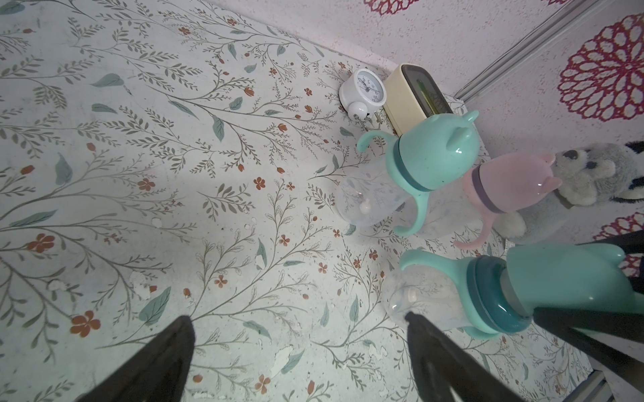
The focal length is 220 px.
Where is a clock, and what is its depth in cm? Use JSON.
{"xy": [363, 92], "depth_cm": 41.5}
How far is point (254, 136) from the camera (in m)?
0.318
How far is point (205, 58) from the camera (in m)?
0.331
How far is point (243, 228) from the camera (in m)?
0.264
